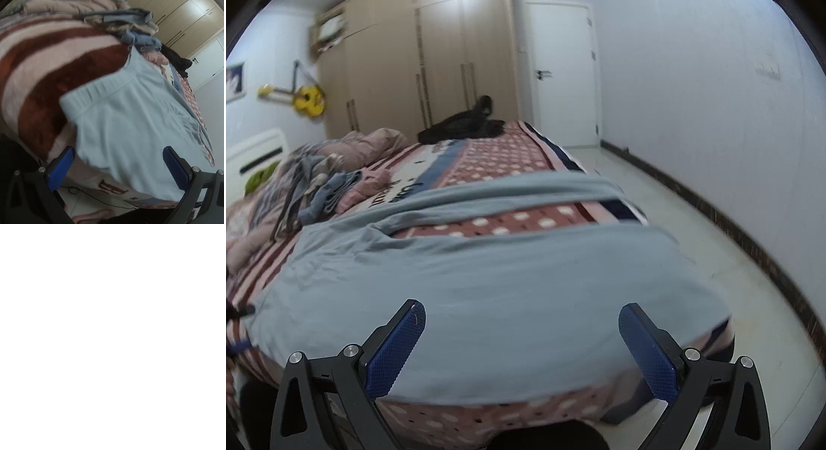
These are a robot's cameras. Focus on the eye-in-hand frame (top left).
Question: Report the depth value at the pants @ 130,117. (Unit: centimeters)
Answer: The pants @ 130,117 sits about 14.8 centimetres away.

Question: Report the depth value at the spot at 89,43. (Unit: centimeters)
Answer: The spot at 89,43 sits about 20.7 centimetres away.

Question: Report the depth value at the spot at 149,181. (Unit: centimeters)
Answer: The spot at 149,181 sits about 12.5 centimetres away.

Question: Report the depth value at the spot at 179,52. (Unit: centimeters)
Answer: The spot at 179,52 sits about 148.7 centimetres away.

Question: Report the depth value at the spot at 87,147. (Unit: centimeters)
Answer: The spot at 87,147 sits about 10.6 centimetres away.

